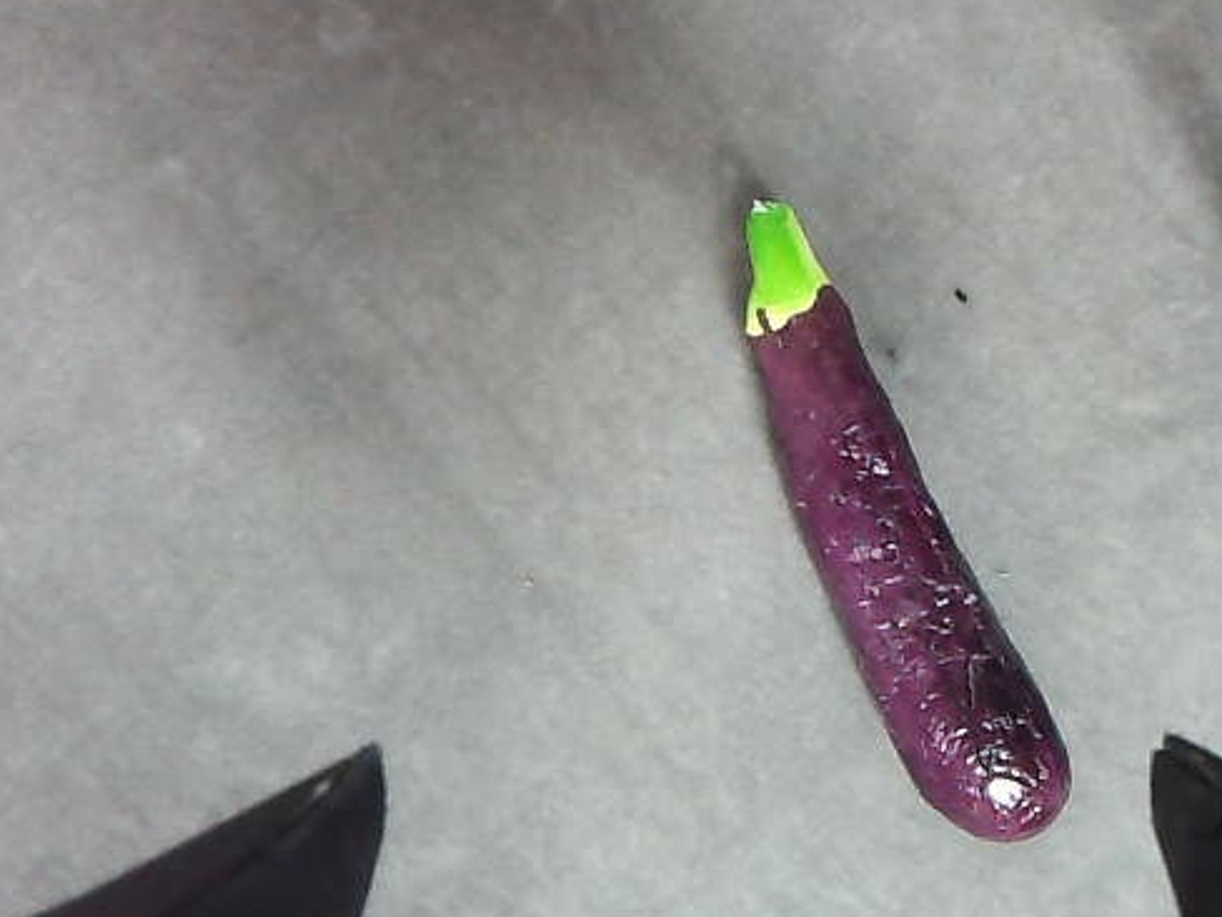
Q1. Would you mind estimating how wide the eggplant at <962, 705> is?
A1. 1.3 inches

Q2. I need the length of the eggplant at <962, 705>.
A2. 6.1 inches

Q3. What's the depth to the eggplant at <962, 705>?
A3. 11.1 inches

